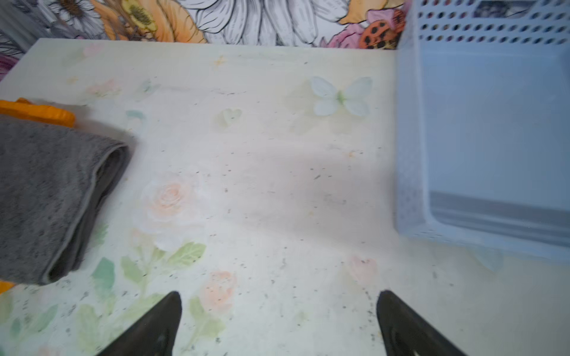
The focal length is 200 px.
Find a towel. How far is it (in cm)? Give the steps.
Position in the image: (62, 166)
Edges: (64, 127), (64, 276)
Span in the image = 276 − 127 = 149 px
Real span ≈ 20.2 cm
Distance from the camera = focal length × real span ÷ span in the image = 200 × 20.2 ÷ 149 = 27.1 cm
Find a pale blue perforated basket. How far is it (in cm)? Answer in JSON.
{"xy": [484, 69], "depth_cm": 31.4}
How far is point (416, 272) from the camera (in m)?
0.230
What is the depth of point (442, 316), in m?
0.213
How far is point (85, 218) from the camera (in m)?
0.282
